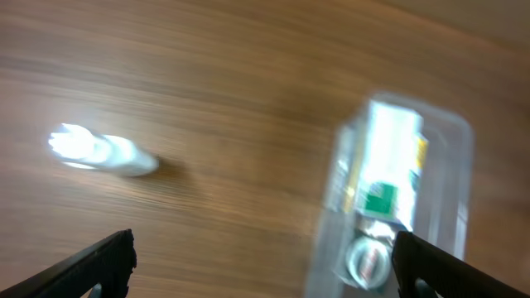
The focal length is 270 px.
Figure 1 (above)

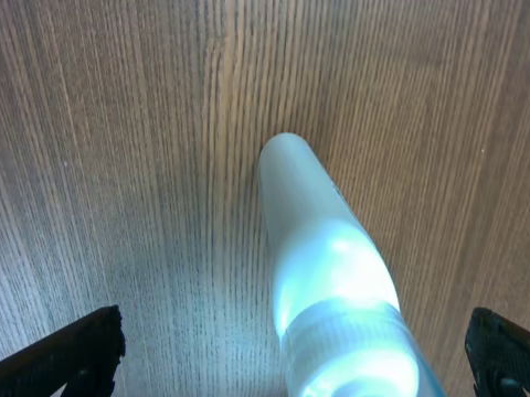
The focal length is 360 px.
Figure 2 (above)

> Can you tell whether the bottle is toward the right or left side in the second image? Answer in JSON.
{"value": "right"}
